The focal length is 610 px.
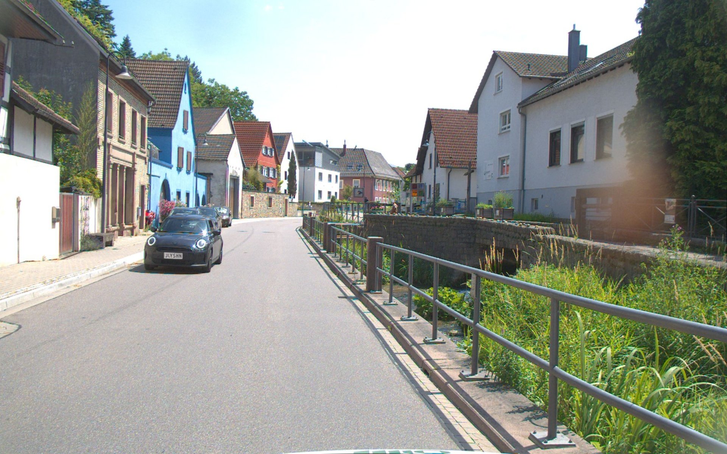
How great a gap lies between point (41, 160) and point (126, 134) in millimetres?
11815

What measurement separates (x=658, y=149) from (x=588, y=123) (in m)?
7.29

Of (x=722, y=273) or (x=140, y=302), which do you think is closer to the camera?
(x=722, y=273)

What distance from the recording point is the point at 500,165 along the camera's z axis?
39187mm

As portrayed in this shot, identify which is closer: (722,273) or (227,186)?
(722,273)

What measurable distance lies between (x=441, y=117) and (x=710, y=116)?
35403 mm

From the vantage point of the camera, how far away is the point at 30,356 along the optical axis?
6654mm

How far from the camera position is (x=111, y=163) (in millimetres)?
25537

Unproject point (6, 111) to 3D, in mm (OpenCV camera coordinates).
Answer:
(-8427, -2470, 14204)

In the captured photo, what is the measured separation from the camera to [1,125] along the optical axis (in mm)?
13897

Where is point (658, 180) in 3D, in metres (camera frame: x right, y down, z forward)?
(9.84, -1.40, 20.80)

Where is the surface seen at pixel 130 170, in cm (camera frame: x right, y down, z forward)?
(-1172, -250, 3003)

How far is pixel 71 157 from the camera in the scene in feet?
71.2

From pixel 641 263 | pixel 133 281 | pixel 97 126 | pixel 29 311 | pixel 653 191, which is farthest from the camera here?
pixel 97 126

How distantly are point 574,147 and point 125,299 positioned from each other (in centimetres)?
2403

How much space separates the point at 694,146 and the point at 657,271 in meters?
12.2

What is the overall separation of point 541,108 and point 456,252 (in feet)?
54.5

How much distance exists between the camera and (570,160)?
29.8m

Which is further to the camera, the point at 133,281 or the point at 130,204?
the point at 130,204

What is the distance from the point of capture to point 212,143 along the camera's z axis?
60.7 metres

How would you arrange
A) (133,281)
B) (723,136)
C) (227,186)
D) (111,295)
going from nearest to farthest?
1. (111,295)
2. (133,281)
3. (723,136)
4. (227,186)

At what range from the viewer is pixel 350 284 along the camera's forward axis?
1479 centimetres

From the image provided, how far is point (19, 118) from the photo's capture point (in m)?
15.1
